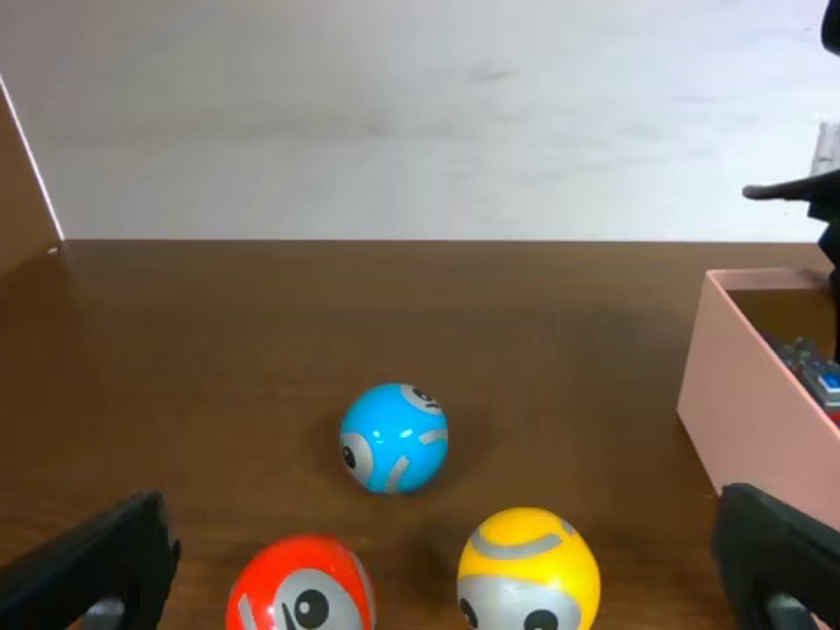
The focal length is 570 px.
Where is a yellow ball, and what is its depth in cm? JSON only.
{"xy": [527, 578], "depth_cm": 21.4}
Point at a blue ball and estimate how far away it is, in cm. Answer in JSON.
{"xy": [396, 426], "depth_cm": 29.4}
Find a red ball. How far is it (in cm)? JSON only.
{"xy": [301, 588], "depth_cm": 20.8}
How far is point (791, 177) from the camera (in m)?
0.564
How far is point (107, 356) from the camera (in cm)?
46.0
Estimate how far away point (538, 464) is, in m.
0.339
